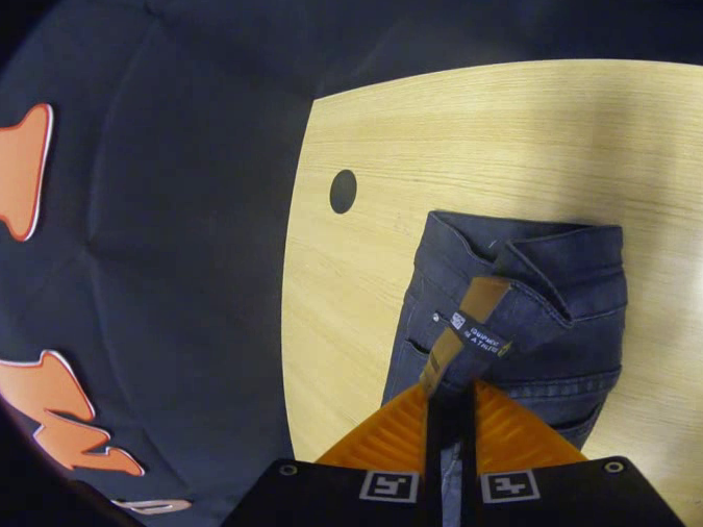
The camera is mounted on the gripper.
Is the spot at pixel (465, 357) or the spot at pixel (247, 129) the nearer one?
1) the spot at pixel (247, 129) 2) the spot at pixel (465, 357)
2
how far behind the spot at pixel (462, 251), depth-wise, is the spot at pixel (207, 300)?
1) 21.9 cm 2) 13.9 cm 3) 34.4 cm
1
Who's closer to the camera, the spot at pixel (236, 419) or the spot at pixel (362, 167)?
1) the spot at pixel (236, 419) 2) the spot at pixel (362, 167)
2
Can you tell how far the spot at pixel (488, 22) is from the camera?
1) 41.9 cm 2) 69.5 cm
1
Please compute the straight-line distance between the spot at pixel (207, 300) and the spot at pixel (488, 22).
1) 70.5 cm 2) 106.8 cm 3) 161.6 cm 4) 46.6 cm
1
